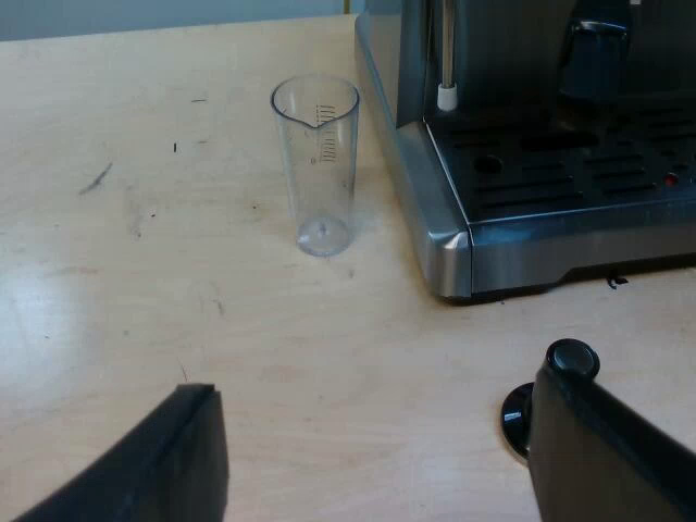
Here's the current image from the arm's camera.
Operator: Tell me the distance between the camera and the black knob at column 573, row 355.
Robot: 312 mm
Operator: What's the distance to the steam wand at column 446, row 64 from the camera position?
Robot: 412 mm
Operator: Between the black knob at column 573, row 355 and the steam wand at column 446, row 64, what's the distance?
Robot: 202 mm
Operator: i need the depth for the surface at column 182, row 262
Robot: 444 mm
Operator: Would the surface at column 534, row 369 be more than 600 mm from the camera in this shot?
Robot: no
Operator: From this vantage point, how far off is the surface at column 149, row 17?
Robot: 851 mm
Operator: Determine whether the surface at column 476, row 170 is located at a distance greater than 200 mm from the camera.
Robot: yes
